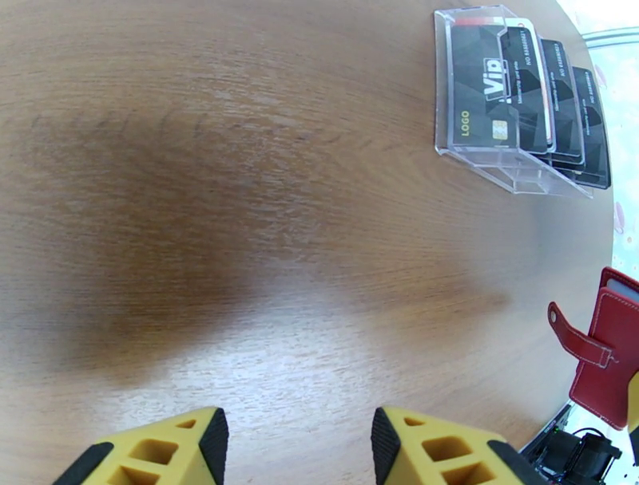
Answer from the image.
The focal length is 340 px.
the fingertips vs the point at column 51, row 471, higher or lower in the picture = Higher.
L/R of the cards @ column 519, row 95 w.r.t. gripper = Right.
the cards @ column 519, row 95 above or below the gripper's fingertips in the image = Above.
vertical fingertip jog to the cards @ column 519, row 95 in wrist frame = 9.6 centimeters up.
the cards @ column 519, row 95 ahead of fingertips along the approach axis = 10.4 centimeters.
